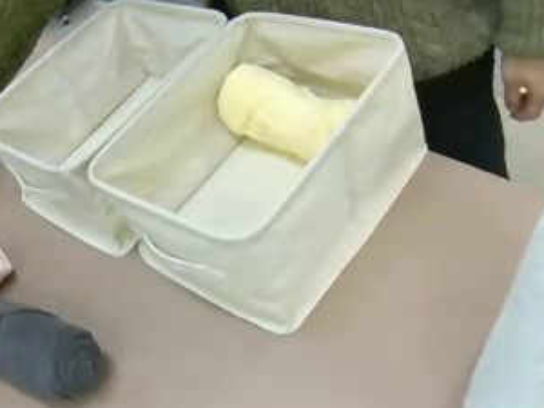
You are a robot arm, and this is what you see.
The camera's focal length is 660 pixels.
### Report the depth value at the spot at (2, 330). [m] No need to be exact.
0.60 m

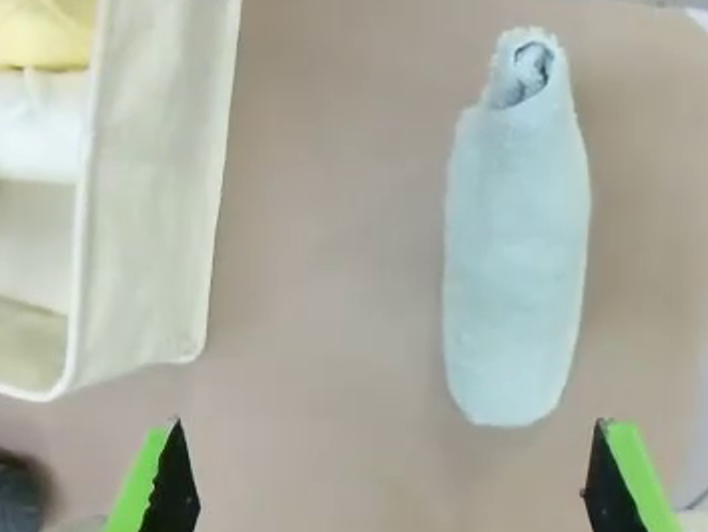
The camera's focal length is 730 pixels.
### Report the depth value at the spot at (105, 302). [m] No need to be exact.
0.38 m

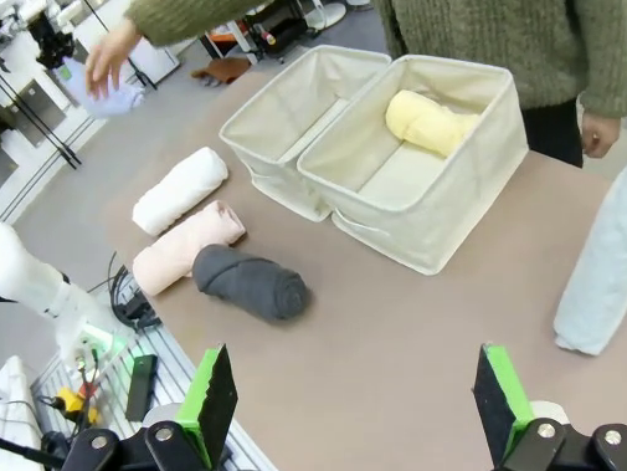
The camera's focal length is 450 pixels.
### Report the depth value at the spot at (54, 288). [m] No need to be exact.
0.89 m

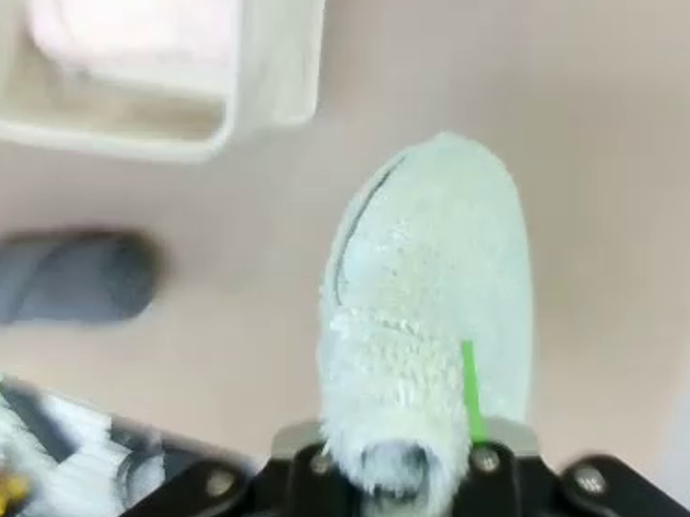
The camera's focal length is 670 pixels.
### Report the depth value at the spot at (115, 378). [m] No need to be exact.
0.64 m

